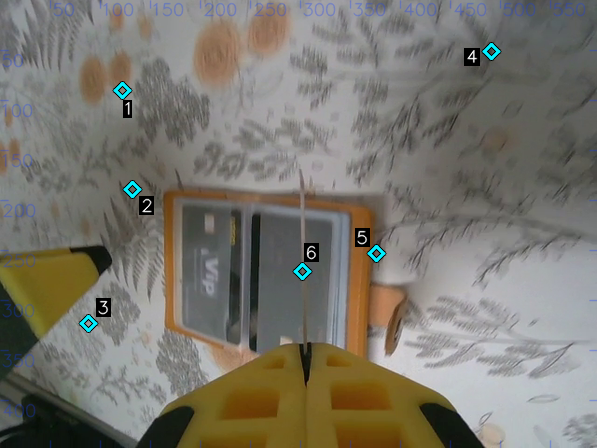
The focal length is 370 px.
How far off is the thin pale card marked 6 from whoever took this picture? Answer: roughly 18.5 cm
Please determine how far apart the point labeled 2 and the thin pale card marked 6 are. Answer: roughly 18.3 cm
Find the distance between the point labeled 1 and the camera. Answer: roughly 28.8 cm
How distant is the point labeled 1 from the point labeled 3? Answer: roughly 22.4 cm
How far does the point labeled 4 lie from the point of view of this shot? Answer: roughly 15.2 cm
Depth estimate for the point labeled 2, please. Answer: roughly 29.4 cm
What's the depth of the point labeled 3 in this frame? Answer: roughly 35.3 cm
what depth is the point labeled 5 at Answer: roughly 18.7 cm
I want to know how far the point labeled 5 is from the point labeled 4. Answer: roughly 10.3 cm
